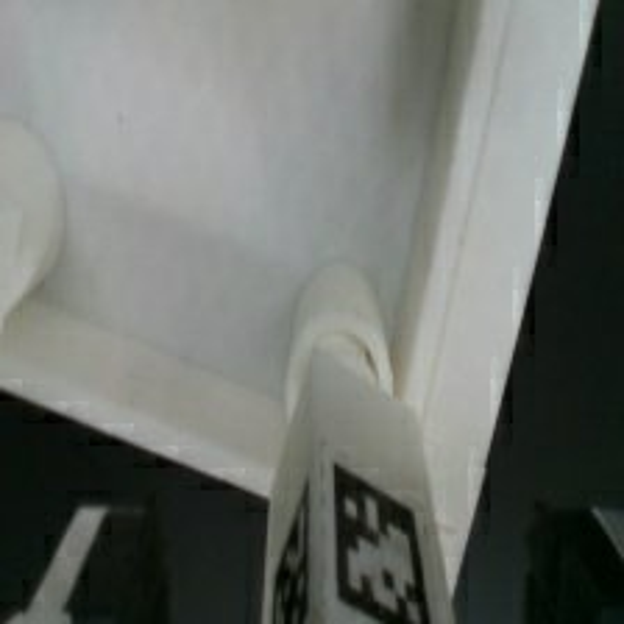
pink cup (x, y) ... Not found.
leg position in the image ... <357, 516>
